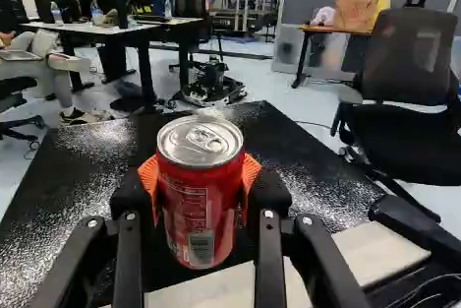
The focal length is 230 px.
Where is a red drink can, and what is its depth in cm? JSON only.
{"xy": [199, 147], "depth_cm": 14.1}
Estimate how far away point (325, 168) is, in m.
0.344
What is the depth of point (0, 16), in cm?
225.1
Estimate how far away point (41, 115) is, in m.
2.201
